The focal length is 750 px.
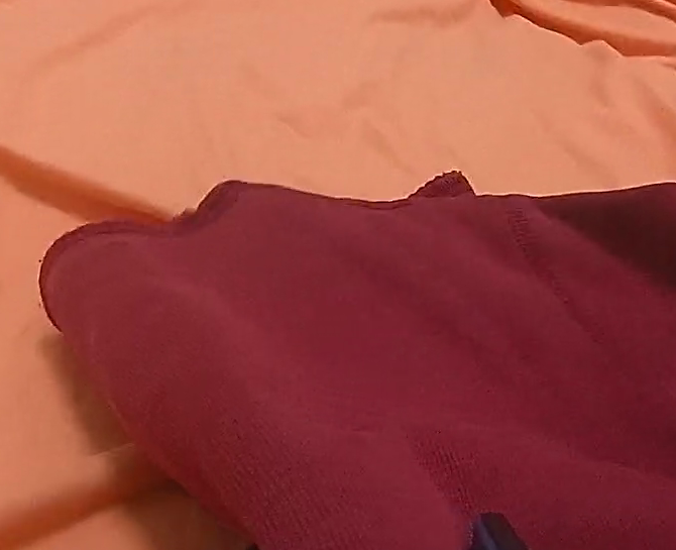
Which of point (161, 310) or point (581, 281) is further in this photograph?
point (581, 281)

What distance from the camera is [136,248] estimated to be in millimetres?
234

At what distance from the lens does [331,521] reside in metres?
0.129

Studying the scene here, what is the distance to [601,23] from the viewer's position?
707 mm

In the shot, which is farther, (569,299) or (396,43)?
(396,43)

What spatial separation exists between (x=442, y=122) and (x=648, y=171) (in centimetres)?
14.0

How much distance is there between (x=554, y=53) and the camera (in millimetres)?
611

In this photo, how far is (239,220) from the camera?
257 mm

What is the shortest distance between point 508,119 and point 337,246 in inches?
10.43

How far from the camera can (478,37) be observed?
0.608 m

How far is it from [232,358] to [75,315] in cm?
6.9

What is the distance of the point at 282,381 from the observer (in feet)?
0.569

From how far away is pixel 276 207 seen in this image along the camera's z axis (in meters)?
0.263

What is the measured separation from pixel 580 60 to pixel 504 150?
22.2 centimetres

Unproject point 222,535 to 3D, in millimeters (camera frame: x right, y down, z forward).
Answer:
(-34, 73, 205)

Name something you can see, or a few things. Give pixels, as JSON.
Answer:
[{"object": "dark red knit garment", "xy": [478, 356]}]

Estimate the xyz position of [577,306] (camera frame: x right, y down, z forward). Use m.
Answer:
(0.080, 0.010, 0.246)

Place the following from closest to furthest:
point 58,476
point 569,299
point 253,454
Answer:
point 253,454 → point 58,476 → point 569,299
